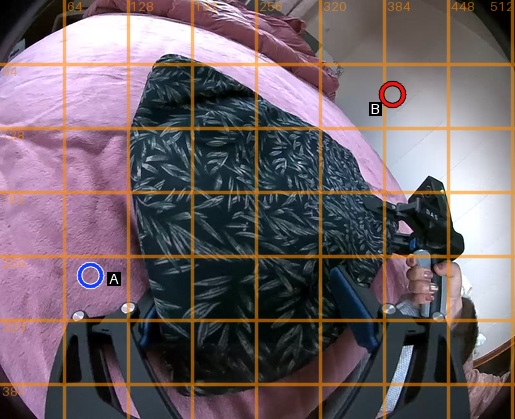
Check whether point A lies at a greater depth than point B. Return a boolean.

False

